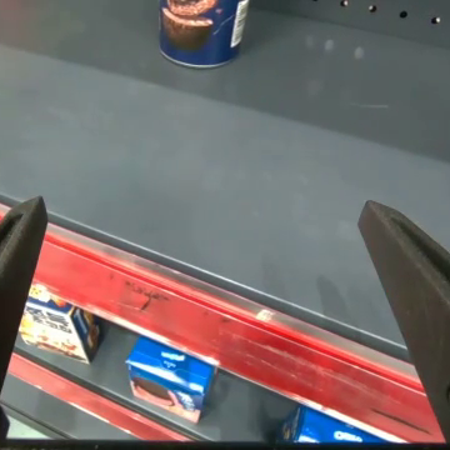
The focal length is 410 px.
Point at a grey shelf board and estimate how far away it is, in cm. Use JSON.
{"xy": [221, 164], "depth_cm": 27.6}
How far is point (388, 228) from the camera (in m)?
0.108
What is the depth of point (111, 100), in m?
0.310
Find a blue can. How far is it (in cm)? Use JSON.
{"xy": [201, 24], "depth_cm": 31.1}
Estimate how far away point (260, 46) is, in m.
0.359
